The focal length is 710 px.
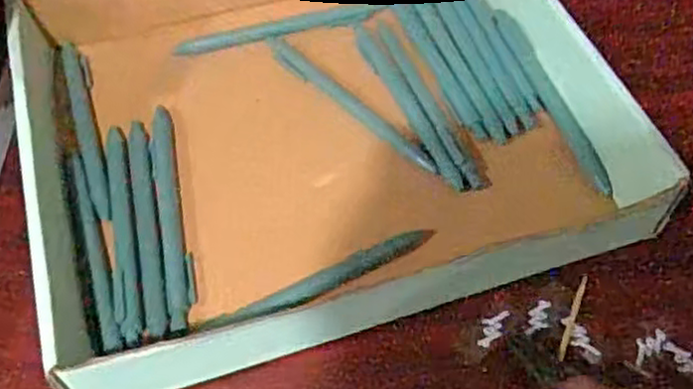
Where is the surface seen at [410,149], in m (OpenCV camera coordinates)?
(0.036, -0.025, 0.401)

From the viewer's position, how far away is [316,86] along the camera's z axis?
0.435 m

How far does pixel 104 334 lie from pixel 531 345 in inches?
8.06

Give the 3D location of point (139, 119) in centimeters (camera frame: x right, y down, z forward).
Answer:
(-12.2, -4.4, 42.1)

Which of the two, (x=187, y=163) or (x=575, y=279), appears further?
(x=187, y=163)

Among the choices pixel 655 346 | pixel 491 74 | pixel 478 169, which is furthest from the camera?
pixel 491 74

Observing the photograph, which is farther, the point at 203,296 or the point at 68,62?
the point at 68,62

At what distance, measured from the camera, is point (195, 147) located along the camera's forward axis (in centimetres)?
40.9

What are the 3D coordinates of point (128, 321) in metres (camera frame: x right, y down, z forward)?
(-0.105, 0.061, 0.343)

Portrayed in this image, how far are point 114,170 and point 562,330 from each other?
9.96 inches

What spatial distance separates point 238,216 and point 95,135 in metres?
0.101

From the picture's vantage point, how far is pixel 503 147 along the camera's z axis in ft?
1.310

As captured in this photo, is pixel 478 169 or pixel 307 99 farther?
pixel 307 99

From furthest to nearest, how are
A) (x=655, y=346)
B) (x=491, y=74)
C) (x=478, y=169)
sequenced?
(x=491, y=74) > (x=478, y=169) > (x=655, y=346)

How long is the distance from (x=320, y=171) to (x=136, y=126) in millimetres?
113

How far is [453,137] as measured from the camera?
40.4 centimetres

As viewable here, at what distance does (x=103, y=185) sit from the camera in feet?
1.277

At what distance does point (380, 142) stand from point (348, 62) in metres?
0.065

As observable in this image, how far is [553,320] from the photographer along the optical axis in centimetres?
35.5

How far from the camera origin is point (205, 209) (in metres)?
0.385

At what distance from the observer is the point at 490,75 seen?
429mm

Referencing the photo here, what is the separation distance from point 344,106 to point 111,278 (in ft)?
0.540

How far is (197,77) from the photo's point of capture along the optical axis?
444 millimetres
